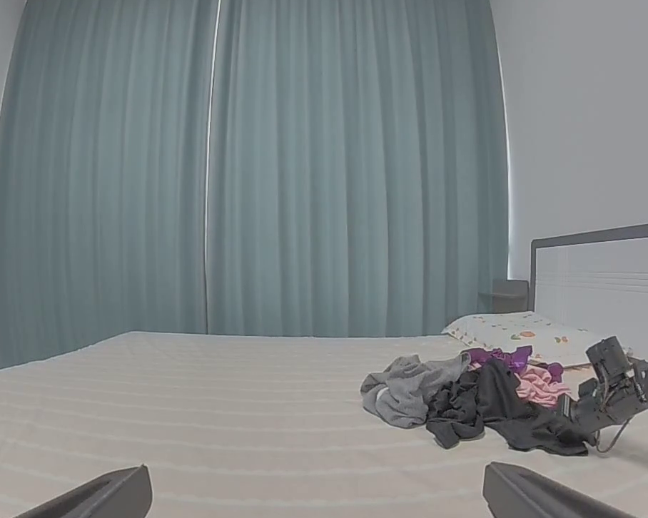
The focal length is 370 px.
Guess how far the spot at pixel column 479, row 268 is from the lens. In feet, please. 6.5 ft
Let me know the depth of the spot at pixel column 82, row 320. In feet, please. 6.5 ft
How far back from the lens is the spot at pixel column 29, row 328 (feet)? 6.6 ft
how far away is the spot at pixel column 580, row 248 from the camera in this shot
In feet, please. 4.2 ft
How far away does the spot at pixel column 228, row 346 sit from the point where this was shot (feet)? 4.7 ft
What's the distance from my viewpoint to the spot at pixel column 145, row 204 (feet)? 6.6 ft
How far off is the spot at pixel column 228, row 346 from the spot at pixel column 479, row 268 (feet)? 4.6 ft
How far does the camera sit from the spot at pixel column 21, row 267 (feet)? 6.6 ft
